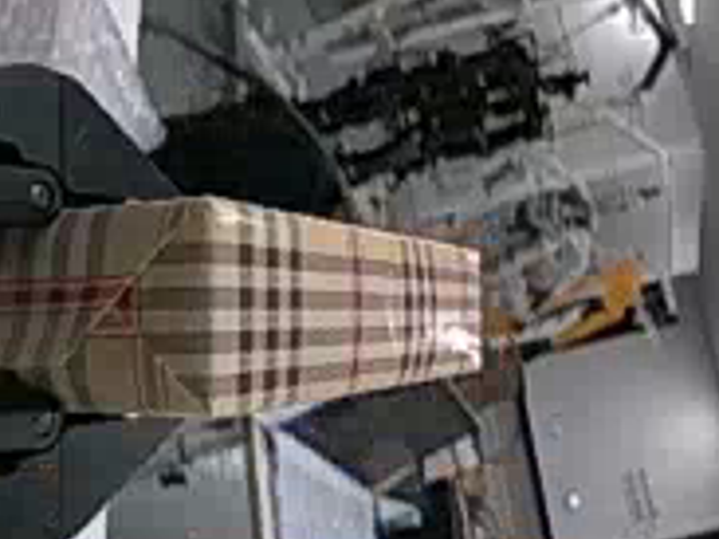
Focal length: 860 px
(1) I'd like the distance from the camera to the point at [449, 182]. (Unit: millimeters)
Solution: 5199 mm
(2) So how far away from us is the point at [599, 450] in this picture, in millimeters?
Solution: 9748 mm
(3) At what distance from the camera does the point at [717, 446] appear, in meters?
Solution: 9.336 m
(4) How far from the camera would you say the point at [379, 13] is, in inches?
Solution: 143.9 in
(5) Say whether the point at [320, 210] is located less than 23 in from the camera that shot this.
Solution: nope
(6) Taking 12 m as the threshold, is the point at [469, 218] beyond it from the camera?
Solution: nope
